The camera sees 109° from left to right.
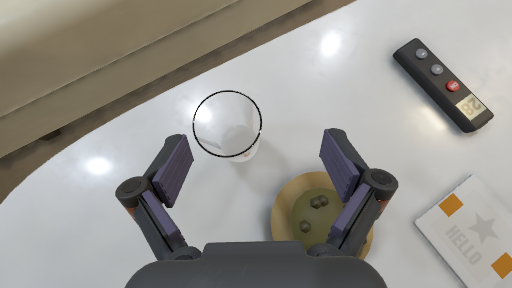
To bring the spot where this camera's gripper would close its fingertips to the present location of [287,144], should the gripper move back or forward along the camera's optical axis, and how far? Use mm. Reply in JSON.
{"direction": "forward", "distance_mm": 158}

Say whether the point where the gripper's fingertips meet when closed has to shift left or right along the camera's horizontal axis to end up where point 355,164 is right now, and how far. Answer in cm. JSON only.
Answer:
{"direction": "right", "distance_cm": 5.4}

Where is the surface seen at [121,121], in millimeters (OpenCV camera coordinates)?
(-226, -38, 310)

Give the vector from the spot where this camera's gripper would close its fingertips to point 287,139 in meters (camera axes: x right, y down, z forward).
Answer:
(0.051, -0.008, 0.160)

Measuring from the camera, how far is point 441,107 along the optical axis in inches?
11.56

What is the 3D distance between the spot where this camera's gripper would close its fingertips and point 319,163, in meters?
0.184

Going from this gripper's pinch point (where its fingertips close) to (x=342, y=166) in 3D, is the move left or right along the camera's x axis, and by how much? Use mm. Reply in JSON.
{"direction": "right", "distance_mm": 48}

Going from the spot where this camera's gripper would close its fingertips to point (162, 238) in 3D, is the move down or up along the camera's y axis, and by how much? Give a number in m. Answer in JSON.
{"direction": "down", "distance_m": 0.036}

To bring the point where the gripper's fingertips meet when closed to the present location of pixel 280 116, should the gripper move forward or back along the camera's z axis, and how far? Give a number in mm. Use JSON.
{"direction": "forward", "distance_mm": 167}

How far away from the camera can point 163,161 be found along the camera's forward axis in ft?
0.347

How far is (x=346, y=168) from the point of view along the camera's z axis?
0.099 m

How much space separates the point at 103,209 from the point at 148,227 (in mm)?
283

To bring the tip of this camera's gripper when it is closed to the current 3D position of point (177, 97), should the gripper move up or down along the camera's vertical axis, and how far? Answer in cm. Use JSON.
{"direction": "up", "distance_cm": 8.0}

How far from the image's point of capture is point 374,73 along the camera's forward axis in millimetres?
313

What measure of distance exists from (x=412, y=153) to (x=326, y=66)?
19.4 cm

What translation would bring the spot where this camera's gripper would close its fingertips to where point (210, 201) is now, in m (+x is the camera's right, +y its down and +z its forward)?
(-0.069, 0.087, 0.145)

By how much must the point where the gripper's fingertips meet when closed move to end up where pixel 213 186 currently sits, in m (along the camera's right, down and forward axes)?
(-0.065, 0.065, 0.149)

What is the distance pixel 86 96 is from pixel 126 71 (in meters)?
0.161

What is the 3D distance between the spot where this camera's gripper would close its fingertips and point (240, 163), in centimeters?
16.0

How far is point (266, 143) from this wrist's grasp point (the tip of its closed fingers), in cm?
16.1
